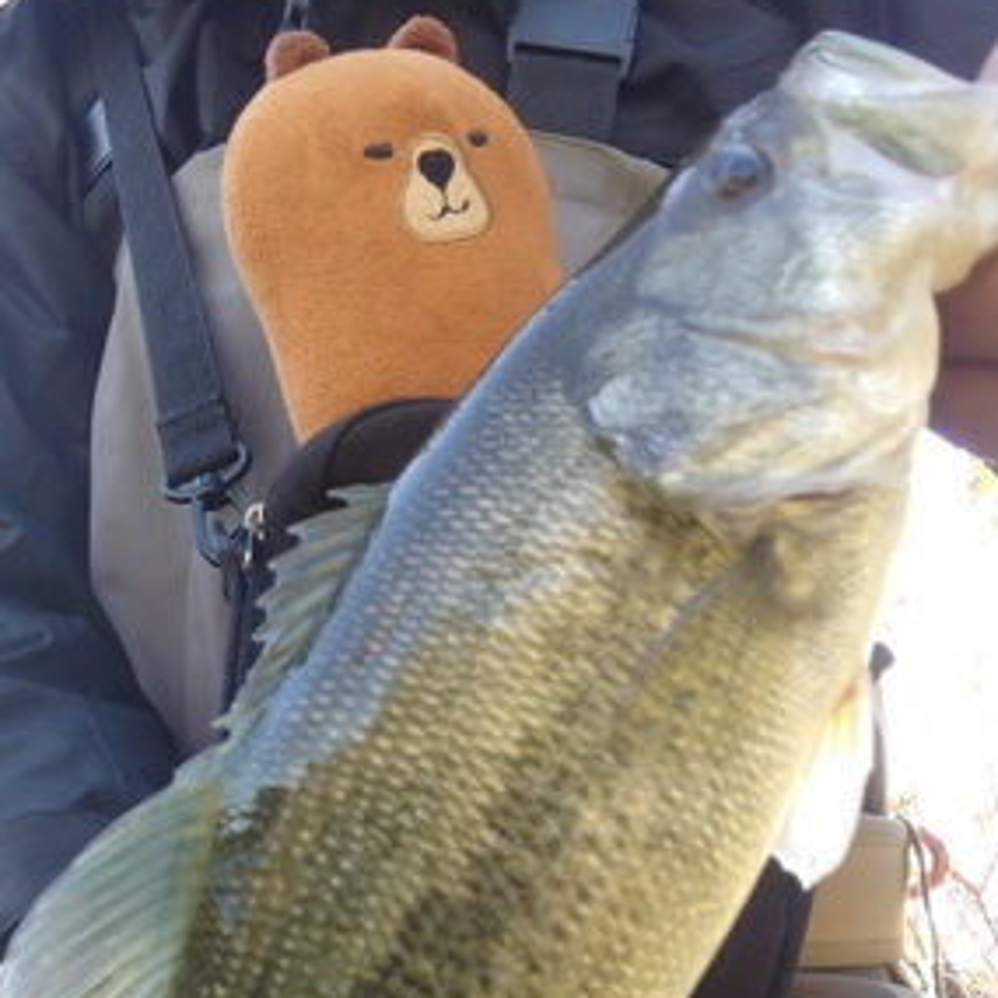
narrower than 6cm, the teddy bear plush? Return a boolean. False
